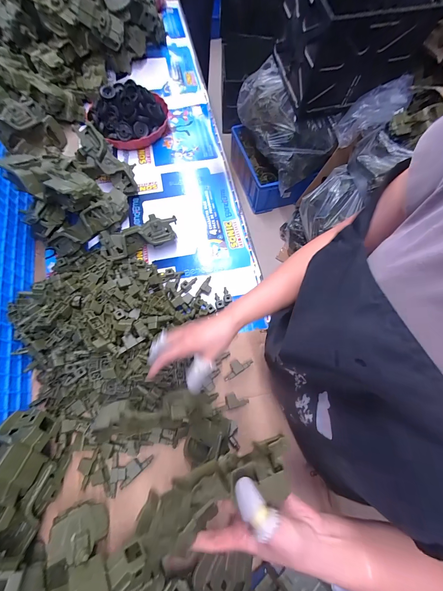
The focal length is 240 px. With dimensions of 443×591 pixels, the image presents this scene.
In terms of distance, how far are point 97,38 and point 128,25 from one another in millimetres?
119

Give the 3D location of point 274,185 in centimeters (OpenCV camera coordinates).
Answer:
(29.7, -61.1, 133.5)

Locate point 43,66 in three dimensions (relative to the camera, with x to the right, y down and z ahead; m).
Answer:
(-0.523, -0.670, 0.702)

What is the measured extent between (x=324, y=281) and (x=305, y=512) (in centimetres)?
24.9

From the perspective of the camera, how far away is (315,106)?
3.388 feet

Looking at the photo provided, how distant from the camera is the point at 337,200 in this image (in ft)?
3.189

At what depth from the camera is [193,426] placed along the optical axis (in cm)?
42.3

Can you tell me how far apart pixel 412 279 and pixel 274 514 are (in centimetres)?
25.1

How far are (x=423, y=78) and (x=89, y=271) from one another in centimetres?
143.3

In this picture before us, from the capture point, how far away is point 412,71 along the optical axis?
3.150ft

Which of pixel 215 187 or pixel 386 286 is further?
pixel 215 187

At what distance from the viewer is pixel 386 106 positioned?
1.003 m

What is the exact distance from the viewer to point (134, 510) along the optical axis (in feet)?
1.340

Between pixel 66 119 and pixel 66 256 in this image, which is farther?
pixel 66 119

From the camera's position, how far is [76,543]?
0.349 meters

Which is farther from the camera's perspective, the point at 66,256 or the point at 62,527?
the point at 66,256

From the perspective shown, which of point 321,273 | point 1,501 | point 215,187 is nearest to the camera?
point 321,273

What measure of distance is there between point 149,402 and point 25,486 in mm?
197

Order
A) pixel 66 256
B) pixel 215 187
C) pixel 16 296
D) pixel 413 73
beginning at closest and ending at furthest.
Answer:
1. pixel 16 296
2. pixel 66 256
3. pixel 215 187
4. pixel 413 73

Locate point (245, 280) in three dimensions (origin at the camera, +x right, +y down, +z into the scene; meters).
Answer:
(0.058, -0.036, 0.581)

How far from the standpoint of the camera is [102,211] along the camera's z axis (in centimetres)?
51.6

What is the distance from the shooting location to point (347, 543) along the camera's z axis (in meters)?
0.240

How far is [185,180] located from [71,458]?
0.717m
